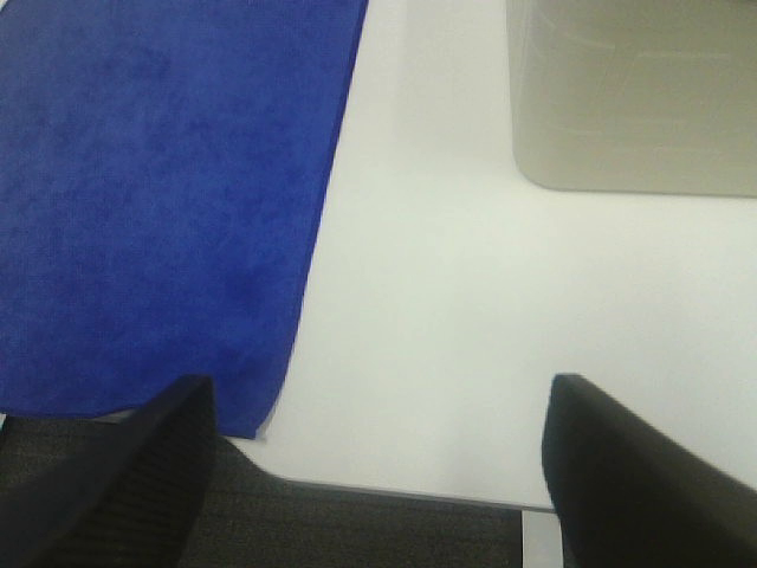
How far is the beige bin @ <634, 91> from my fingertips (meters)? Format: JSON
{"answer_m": 0.277}
